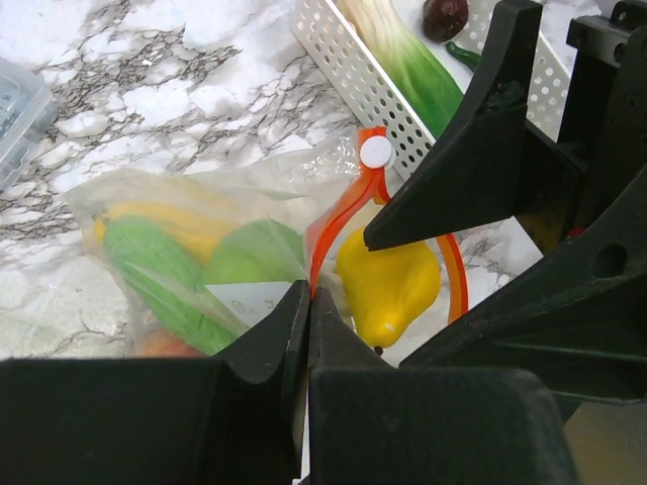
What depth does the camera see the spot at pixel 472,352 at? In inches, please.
5.0
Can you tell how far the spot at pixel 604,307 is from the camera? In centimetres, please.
11.4
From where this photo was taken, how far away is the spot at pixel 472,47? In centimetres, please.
48.1
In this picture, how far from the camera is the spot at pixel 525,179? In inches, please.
7.2
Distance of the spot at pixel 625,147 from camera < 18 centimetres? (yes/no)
Yes
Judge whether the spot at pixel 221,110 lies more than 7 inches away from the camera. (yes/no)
Yes
